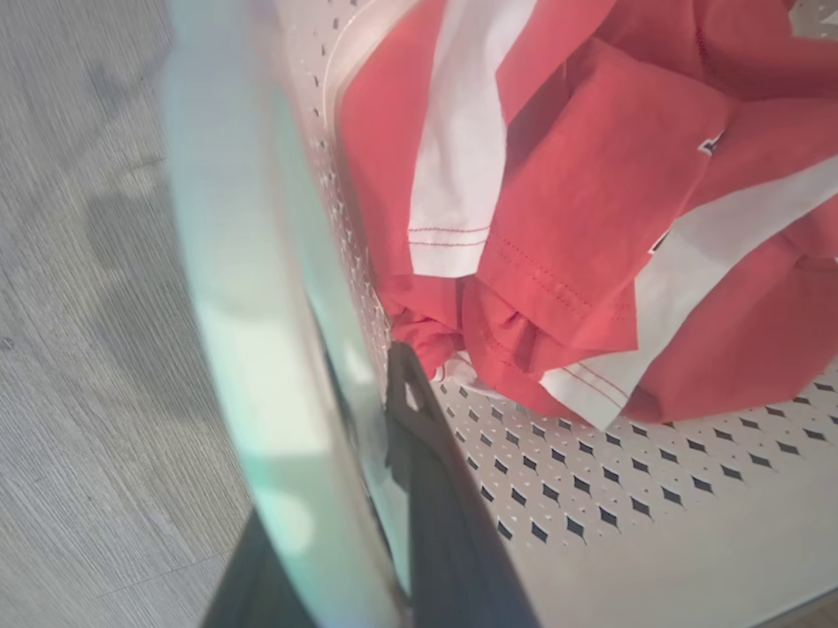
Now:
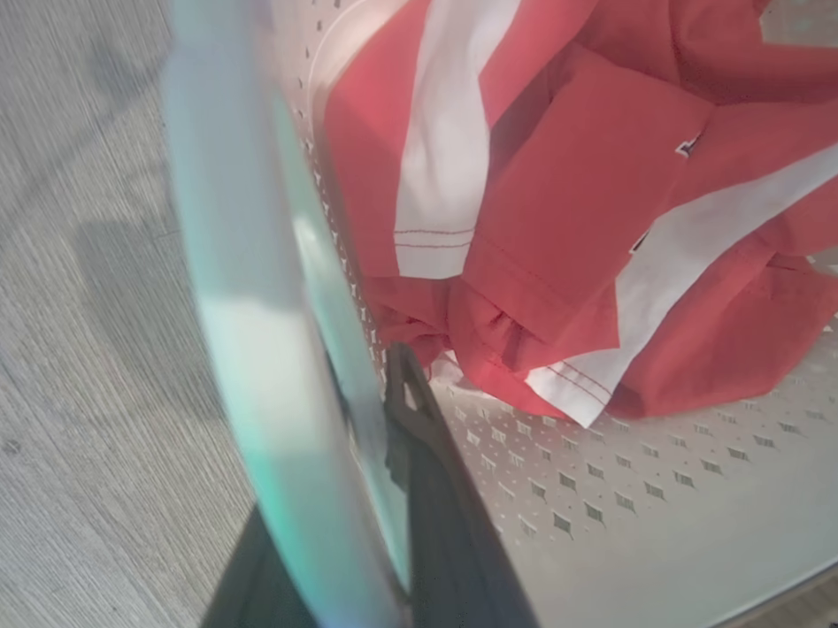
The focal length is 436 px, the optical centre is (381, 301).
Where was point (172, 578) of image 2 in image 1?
[140, 469]
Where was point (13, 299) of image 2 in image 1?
[15, 215]
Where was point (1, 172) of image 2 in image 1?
[11, 110]
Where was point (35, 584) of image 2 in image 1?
[20, 473]
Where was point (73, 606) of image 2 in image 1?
[52, 495]
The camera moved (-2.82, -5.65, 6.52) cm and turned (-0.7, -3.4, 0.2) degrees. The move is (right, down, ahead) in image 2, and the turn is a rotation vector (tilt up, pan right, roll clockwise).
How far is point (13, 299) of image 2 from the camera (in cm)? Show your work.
In image 1: (15, 215)
Lens distortion: too large to triangulate
Estimated depth ≈ 21.6 cm
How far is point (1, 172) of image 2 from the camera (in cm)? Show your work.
In image 1: (11, 110)
Lens distortion: too large to triangulate
Estimated depth ≈ 19.9 cm
